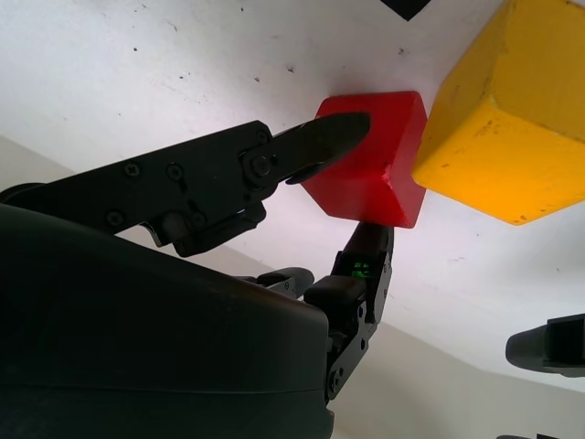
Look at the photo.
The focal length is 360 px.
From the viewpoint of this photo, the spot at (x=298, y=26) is 0.139m away.
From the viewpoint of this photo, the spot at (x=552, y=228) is 0.193m away.
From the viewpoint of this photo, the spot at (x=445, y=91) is 0.127m away.
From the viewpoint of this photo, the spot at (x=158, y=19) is 0.166m away.
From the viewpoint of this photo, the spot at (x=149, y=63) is 0.200m away.
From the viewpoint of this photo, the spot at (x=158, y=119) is 0.258m away.
